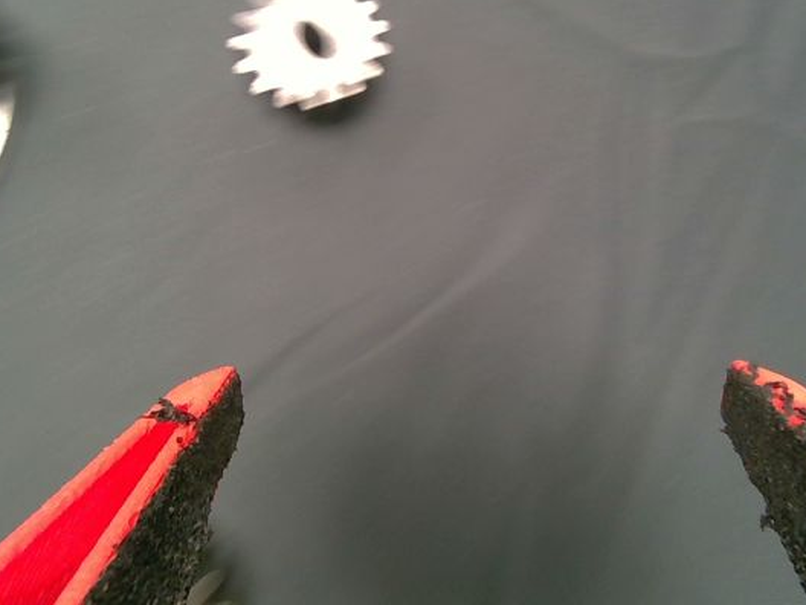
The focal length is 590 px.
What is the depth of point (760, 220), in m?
0.272
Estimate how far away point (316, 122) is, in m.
0.213
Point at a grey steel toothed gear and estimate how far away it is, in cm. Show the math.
Position in the image: (313, 46)
Endpoints: (240, 60), (383, 21)
Apparent size = sqrt((383 - 240)^2 + (60 - 21)^2) = 148 px
Physical size: about 5.4 cm
Distance from the camera = focal length * physical size / apparent size = 590 * 5.4 / 148 = 21.5 cm
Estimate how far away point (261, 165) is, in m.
0.207
